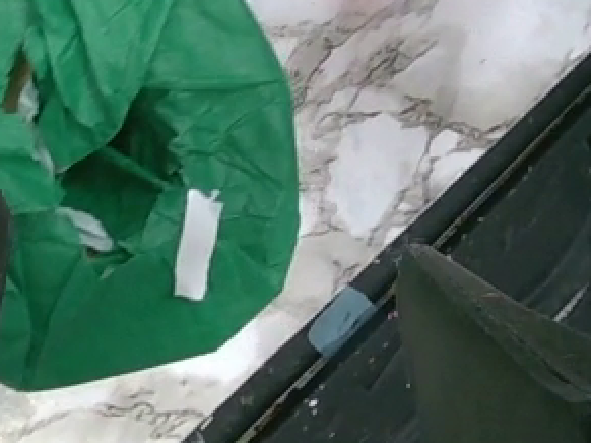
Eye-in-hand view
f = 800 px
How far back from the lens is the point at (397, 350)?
About 357 millimeters from the camera.
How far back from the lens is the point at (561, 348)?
About 96 millimeters from the camera.
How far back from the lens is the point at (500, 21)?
About 376 millimeters from the camera.
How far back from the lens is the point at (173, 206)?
About 194 millimeters from the camera.
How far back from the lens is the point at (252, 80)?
About 200 millimeters from the camera.
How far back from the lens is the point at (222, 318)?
About 204 millimeters from the camera.
